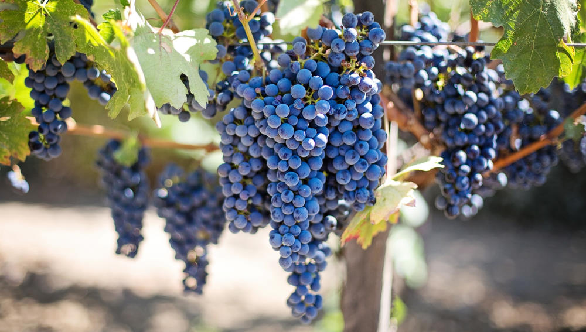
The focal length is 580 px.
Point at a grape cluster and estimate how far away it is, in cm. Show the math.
Location: (306, 147)
Edges: (292, 311), (343, 16)
Apparent size = sqrt((343 - 292)^2 + (311 - 16)^2) = 299 px
Physical size ≈ 22.6 cm
Depth = focal length * physical size / apparent size = 580 * 22.6 / 299 = 43.8 cm
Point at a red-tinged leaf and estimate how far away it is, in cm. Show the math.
Location: (380, 212)
Edges: (342, 244), (412, 182)
Apparent size = sqrt((412 - 342)^2 + (244 - 182)^2) = 94 px
Physical size ≈ 7.4 cm
Depth = focal length * physical size / apparent size = 580 * 7.4 / 94 = 45.7 cm
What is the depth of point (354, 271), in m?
0.666
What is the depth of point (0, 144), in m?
0.494
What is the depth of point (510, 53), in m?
0.454
